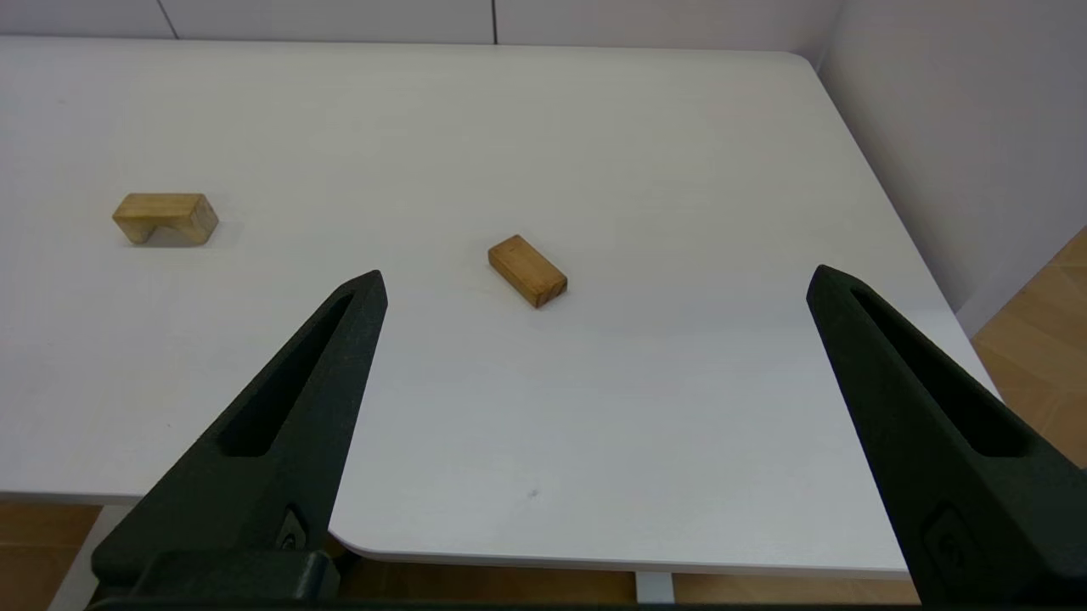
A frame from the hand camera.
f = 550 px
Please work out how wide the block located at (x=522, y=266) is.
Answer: About 0.031 meters.
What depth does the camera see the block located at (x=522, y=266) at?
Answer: About 0.396 meters.
